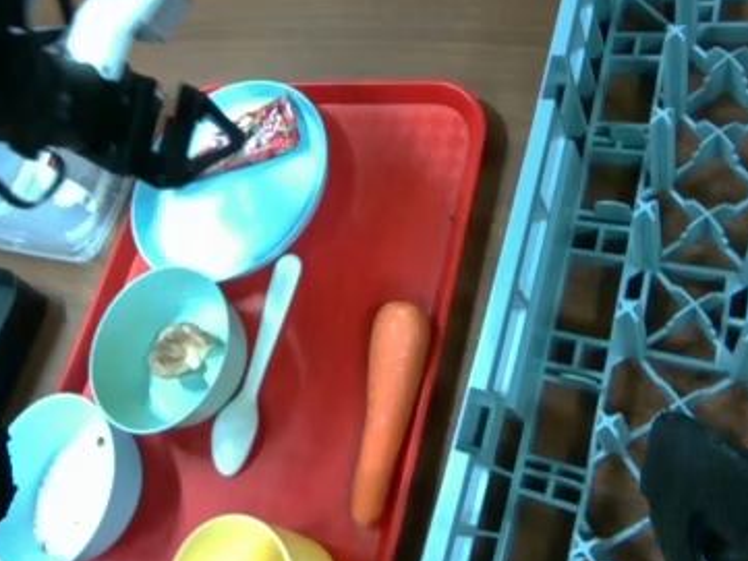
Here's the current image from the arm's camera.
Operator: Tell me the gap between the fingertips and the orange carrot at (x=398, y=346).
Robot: approx 12.6 in
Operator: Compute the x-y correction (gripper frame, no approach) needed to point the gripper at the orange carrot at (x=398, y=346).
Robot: 1.7 in to the right, then 7.1 in down
